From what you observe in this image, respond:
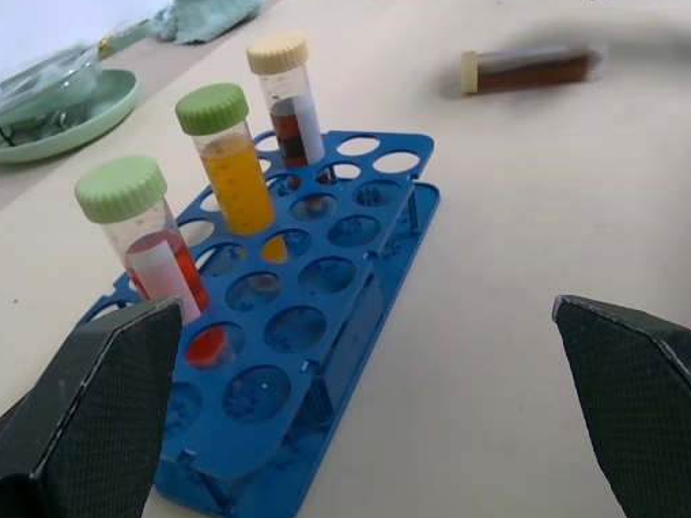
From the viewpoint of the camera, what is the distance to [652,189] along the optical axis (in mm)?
324

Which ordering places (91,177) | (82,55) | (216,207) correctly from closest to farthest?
(91,177) → (216,207) → (82,55)

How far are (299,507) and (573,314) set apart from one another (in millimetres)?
153

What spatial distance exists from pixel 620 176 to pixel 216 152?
0.813ft

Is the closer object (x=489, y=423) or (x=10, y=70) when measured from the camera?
(x=489, y=423)

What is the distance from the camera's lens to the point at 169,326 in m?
0.091

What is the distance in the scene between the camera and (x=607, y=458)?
87mm

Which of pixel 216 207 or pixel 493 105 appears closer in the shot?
pixel 216 207

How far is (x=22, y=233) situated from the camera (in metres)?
0.419

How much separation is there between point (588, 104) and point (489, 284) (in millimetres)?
216

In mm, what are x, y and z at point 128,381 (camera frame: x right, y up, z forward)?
(-31, -18, 75)

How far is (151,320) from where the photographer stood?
0.276 ft

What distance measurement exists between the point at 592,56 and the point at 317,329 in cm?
35.5

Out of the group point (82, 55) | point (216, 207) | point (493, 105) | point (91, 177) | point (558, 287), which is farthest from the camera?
point (82, 55)

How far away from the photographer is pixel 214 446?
7.21 inches

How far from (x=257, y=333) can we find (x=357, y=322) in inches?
1.80

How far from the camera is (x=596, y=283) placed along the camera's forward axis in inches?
10.79

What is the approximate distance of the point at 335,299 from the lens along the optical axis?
0.233 metres

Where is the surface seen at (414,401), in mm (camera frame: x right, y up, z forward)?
(30, -64, 238)

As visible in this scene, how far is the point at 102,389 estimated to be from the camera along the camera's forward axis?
0.220ft

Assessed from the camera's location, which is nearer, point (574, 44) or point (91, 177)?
point (91, 177)

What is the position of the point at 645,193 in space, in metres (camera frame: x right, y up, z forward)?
(0.176, 0.038, 0.322)

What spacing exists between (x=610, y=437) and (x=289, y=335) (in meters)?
0.158
